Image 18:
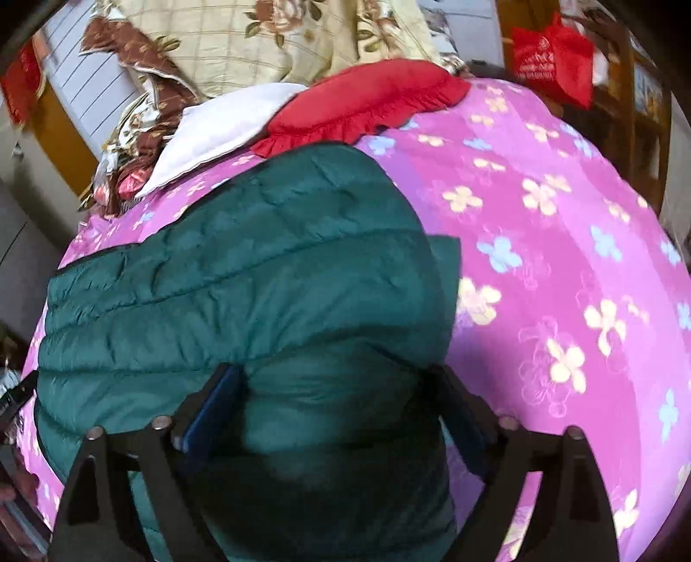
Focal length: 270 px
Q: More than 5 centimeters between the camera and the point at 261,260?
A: yes
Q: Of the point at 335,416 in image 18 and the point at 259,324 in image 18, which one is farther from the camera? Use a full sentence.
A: Out of the point at 259,324 in image 18 and the point at 335,416 in image 18, the one further from the camera is the point at 259,324 in image 18.
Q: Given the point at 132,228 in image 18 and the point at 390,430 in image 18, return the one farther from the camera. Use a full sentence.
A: Between the point at 132,228 in image 18 and the point at 390,430 in image 18, the greater distance from the camera belongs to the point at 132,228 in image 18.
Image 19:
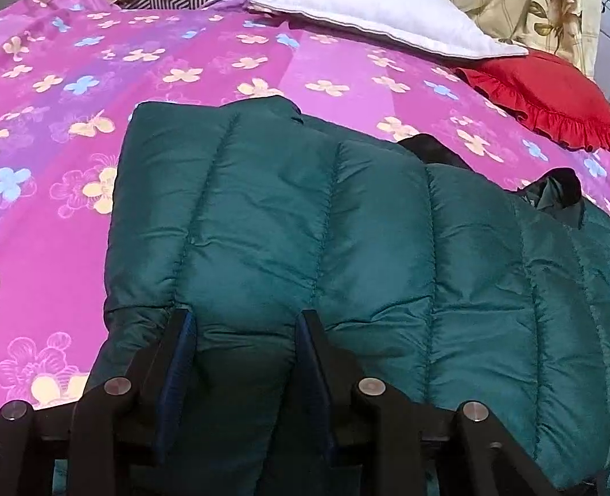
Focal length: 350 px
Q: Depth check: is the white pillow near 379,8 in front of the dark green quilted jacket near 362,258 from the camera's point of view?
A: no
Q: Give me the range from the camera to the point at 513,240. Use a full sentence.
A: The distance between the lens and the point at 513,240 is 14.6 centimeters.
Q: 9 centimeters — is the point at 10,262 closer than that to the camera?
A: no
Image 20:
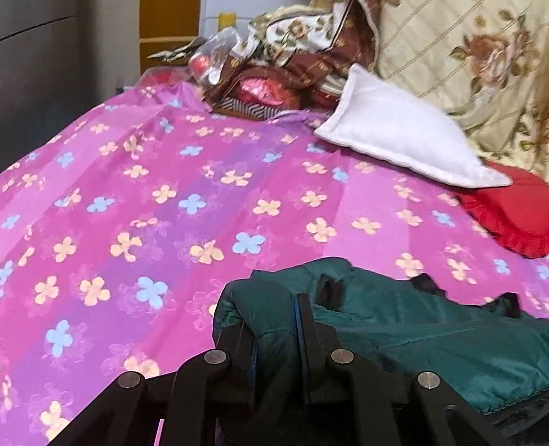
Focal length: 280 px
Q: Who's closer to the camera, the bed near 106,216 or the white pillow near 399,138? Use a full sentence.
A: For the bed near 106,216 versus the white pillow near 399,138, closer to the camera is the bed.
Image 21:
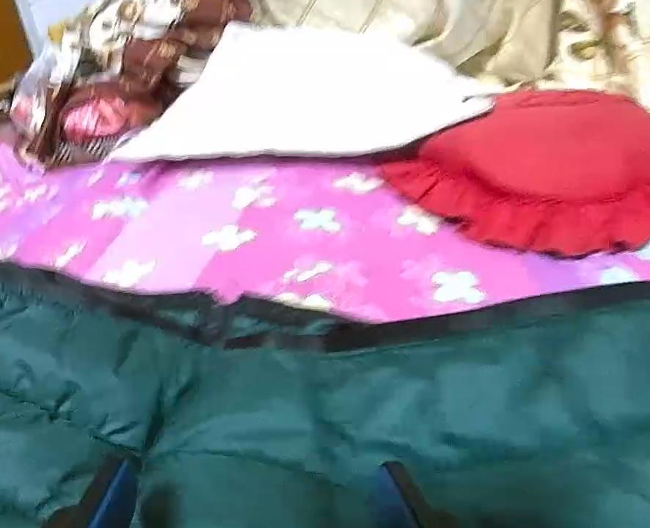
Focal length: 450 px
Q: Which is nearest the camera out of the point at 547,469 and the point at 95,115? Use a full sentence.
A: Comparing the point at 547,469 with the point at 95,115, the nearer to the camera is the point at 547,469.
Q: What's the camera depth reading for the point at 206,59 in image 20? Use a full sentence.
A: The estimated depth of the point at 206,59 in image 20 from the camera is 73.1 centimeters.
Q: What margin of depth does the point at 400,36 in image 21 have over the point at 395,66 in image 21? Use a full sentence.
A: The depth gap between the point at 395,66 in image 21 and the farther point at 400,36 in image 21 is 16.5 centimeters.
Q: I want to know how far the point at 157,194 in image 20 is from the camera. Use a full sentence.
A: From the lens, the point at 157,194 in image 20 is about 39.5 centimeters away.
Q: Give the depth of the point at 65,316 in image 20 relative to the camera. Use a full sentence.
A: In camera coordinates, the point at 65,316 in image 20 has a depth of 23.1 centimeters.
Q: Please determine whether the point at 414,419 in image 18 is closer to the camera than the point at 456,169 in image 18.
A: yes
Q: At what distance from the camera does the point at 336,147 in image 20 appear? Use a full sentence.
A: The picture puts the point at 336,147 in image 20 at a depth of 56.1 centimeters.
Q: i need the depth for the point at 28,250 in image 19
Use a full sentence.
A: The point at 28,250 in image 19 is at a depth of 15.3 centimeters.
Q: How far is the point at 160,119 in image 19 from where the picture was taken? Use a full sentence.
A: The picture puts the point at 160,119 in image 19 at a depth of 14.5 centimeters.
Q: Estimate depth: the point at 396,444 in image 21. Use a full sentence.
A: The point at 396,444 in image 21 appears at a camera distance of 14.0 centimeters.
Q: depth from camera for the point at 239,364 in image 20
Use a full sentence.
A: The distance from the camera to the point at 239,364 in image 20 is 8.0 centimeters.
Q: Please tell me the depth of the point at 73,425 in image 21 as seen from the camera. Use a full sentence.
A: The z-distance from the camera to the point at 73,425 in image 21 is 13.8 centimeters.
